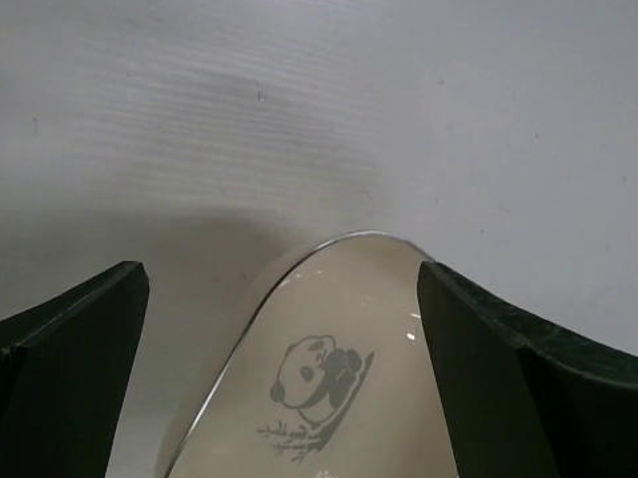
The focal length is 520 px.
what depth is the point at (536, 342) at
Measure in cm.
I'd estimate 8.8cm.
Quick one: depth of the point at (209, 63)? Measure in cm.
Estimated at 20.1cm.
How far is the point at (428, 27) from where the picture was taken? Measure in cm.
It's roughly 24.0cm from the lens.
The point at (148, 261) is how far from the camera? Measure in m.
The camera is 0.222m from the point at (148, 261).
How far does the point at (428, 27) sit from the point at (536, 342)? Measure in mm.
It's about 192mm.
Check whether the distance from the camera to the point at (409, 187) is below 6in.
no
